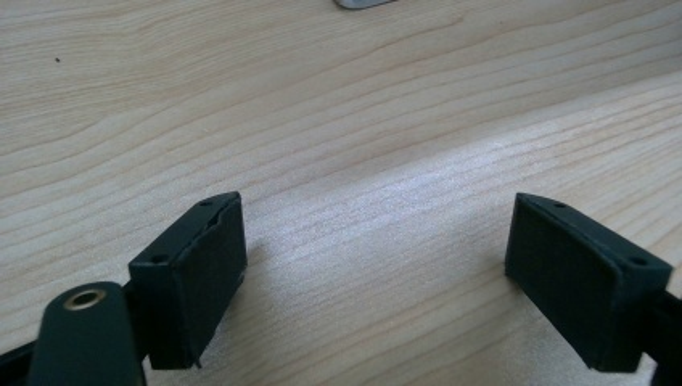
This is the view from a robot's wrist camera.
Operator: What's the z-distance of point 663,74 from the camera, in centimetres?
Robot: 14.1 centimetres
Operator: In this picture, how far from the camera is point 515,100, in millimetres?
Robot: 135 millimetres
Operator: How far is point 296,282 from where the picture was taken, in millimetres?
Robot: 102 millimetres
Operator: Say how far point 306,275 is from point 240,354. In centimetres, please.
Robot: 2.7 centimetres
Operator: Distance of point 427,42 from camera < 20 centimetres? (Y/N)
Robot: Y
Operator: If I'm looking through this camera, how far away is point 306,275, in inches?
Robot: 4.0 inches
